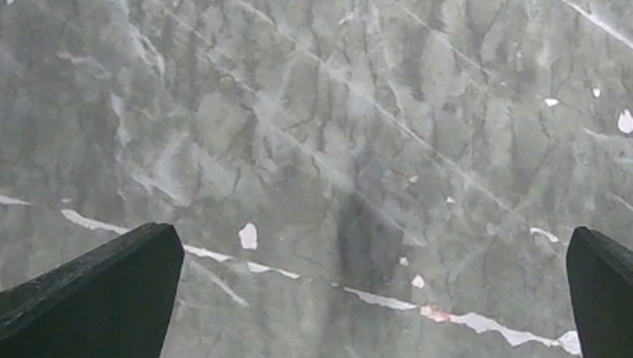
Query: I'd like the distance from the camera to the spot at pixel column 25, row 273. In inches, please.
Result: 9.9
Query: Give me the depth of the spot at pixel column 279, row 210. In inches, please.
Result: 9.9
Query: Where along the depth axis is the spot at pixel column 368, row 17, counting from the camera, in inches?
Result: 10.3
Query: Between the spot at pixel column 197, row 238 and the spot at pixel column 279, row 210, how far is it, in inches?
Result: 1.1
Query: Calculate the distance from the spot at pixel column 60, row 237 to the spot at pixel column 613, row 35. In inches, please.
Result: 8.3
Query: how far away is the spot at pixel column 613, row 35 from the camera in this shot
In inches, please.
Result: 10.1
